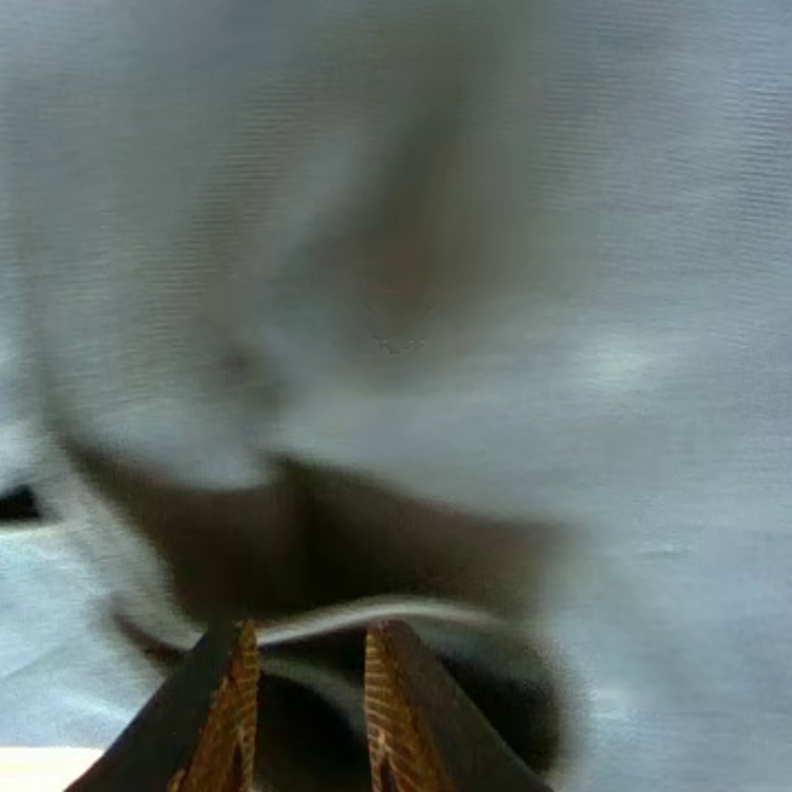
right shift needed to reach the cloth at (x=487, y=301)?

yep

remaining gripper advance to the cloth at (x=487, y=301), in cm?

About 5.5 centimetres along the axis.

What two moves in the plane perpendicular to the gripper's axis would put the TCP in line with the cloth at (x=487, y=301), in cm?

You'd move 3.3 centimetres to the right and 3.2 centimetres up.

